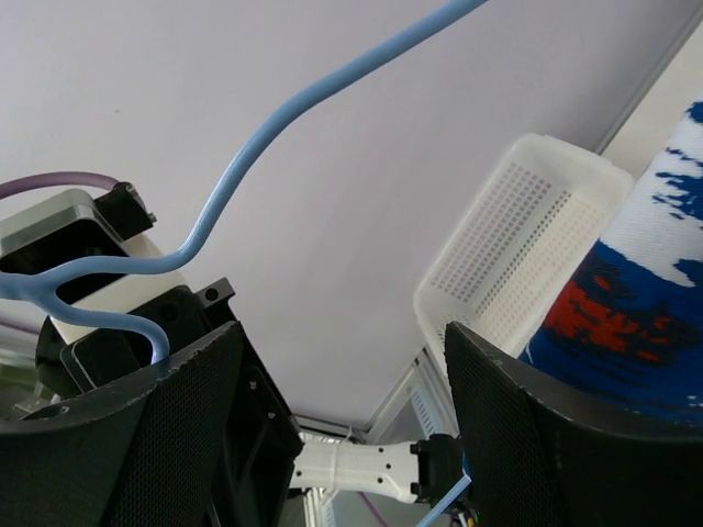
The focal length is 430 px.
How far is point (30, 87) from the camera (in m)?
0.534
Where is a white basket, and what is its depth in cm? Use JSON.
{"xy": [545, 205], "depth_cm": 69.5}
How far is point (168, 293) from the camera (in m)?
0.191
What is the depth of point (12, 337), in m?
0.691
